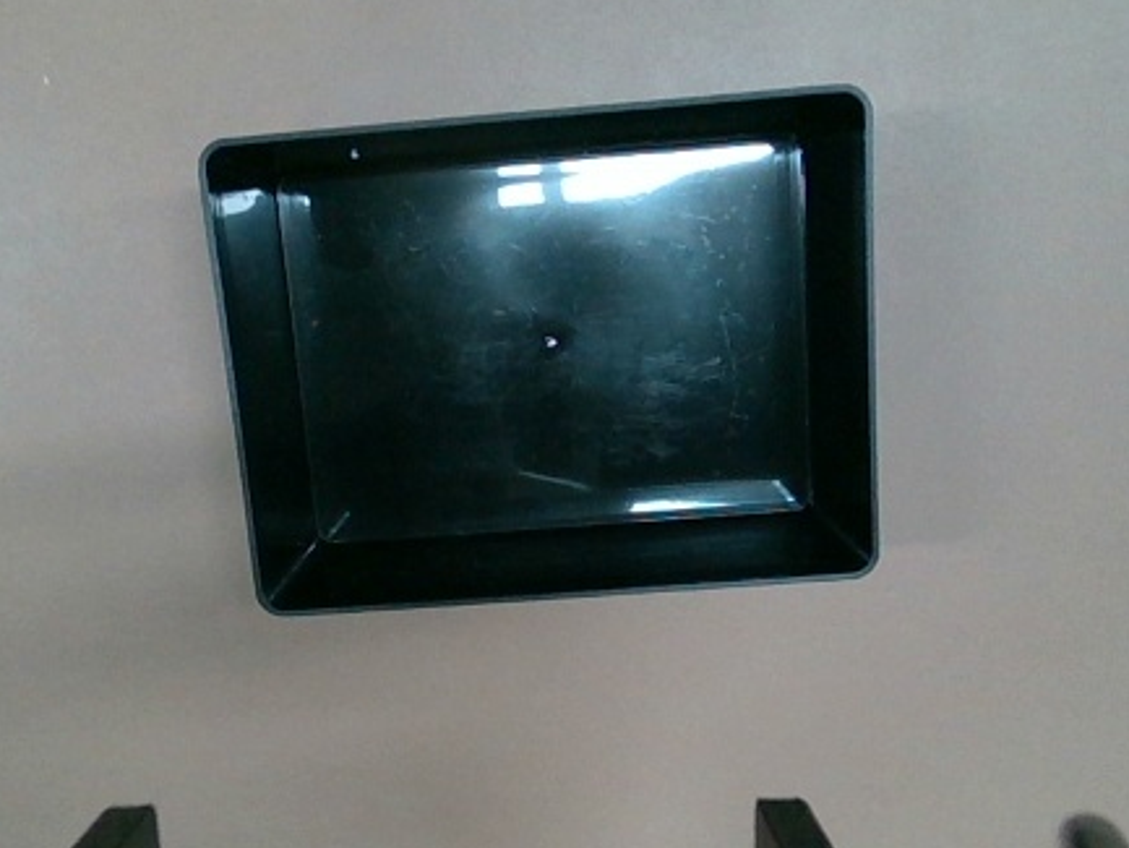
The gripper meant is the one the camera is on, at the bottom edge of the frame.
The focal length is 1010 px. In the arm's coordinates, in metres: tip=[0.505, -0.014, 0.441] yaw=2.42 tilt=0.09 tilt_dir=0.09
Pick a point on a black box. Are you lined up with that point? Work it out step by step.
Black box: at (249, 369)
Spot straight below the gripper: (547, 411)
Offset right in the image ≈ -0.154 m
Offset up in the image ≈ 0.036 m
Image right, in the arm's axes = (cos(yaw), sin(yaw)) = (cos(2.42), sin(2.42)) = (-0.751, 0.661)
Image up, in the arm's axes = (-sin(yaw), cos(yaw)) = (-0.661, -0.751)
Move = offset right × image right + offset up × image up = -0.154 × (-0.751, 0.661) + 0.036 × (-0.661, -0.751) = (0.092, -0.129) m
Goal = tip + move = (0.505, -0.014) + (0.092, -0.129) = (0.597, -0.143) m
Length of the move = √(0.092² + (-0.129)²) = 0.158 m
Lined up (within 0.02 m)? 0.158 ≥ 0.02, so no
